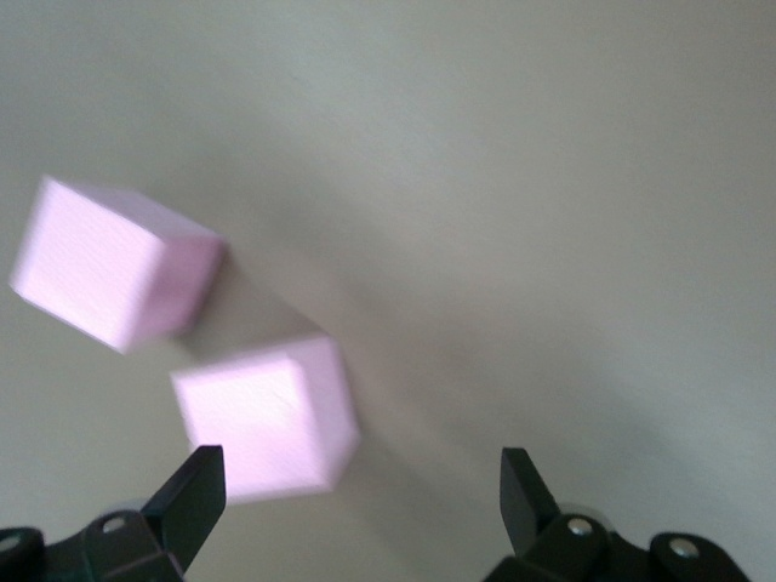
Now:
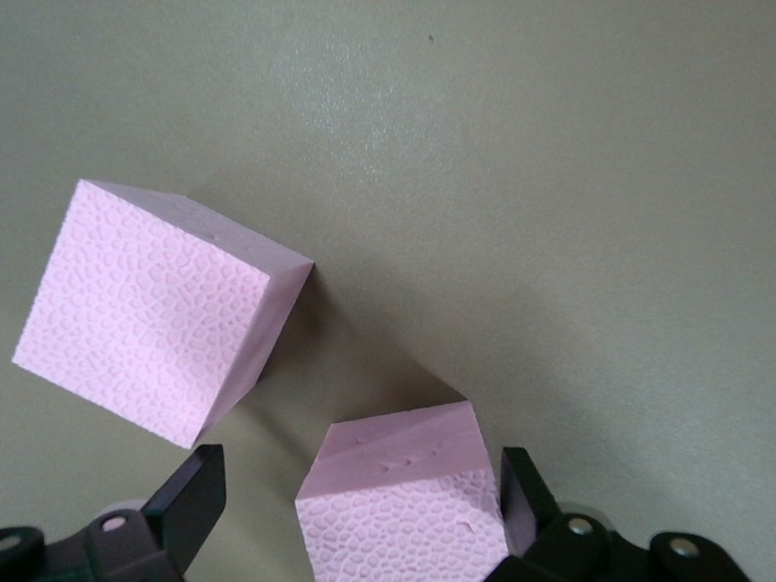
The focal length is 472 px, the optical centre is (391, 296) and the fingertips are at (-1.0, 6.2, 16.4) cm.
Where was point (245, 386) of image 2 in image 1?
[170, 320]
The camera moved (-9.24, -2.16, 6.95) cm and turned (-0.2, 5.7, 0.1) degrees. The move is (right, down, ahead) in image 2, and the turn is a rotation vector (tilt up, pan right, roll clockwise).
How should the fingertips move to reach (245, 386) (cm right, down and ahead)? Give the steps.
In image 1: (170, 320)
Lens distortion: small
With the camera's turn undone = (170, 320) rotated by (0.2, -5.7, -0.1) degrees = (110, 320)
Shift in x = 110 − 245 = -135 px
Pixels from centre = 110 − 391 = -281 px
Depth = (focal length × move right − pixels from centre × move ahead) / shift = (472 × (-9.24) − (-281) × 6.95) / (-135) = (-4361.28 − (-1952.95)) / (-135) = -2408.33 / (-135) = 17.8 cm
Right of the camera = (x − centre x) × depth / focal length = (245 − 391) × 17.8 / 472 = -5.5 cm
Down from the camera = (y − centre y) × depth / focal length = (386 − 296) × 17.8 / 472 = 3.4 cm
From the fingertips = (right, down, depth) − fingertips = (-5.5, 3.4, 17.8) − (-1.0, 6.2, 16.4) = (-4.5, -2.8, 1.4) cm
Would the fingertips close on that exact spot? no
